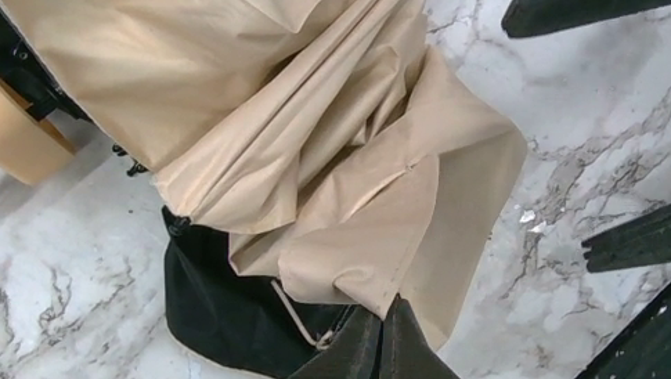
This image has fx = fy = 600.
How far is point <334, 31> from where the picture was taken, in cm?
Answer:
20.6 cm
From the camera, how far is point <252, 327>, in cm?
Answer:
27.5 cm
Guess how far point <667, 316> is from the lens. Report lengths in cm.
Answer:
31.1 cm
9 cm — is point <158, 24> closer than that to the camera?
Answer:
No
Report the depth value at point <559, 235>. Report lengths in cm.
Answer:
31.0 cm
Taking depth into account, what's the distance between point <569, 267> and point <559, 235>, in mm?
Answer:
18 mm
